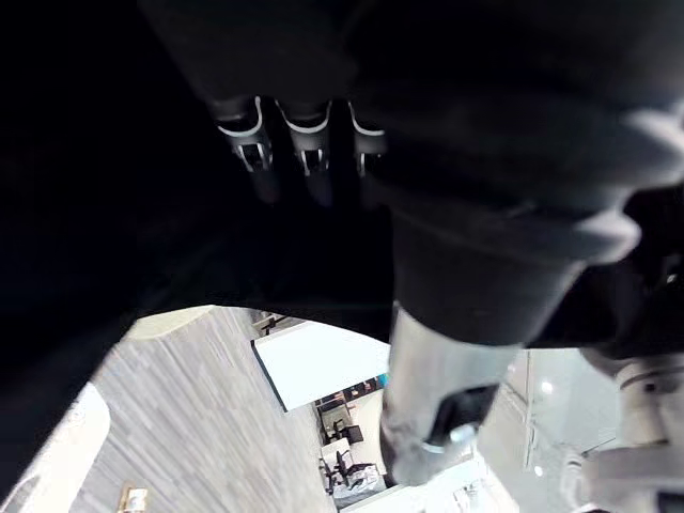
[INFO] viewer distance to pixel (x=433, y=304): 7 cm
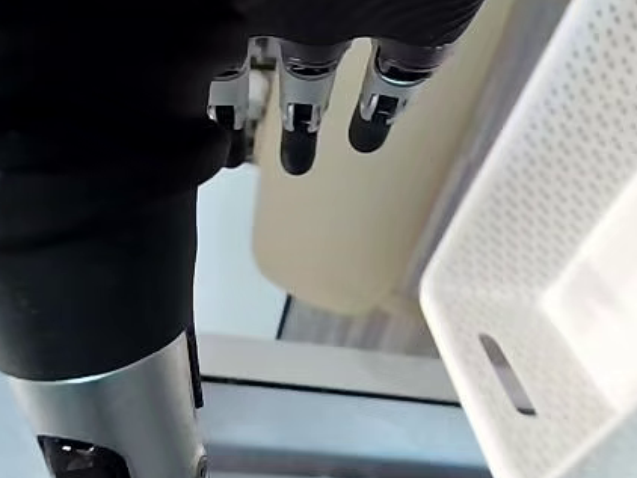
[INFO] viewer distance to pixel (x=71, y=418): 6 cm
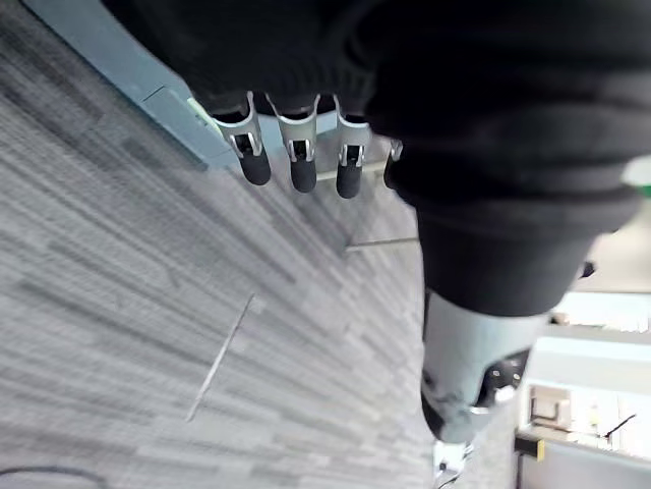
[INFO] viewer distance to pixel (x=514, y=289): 12 cm
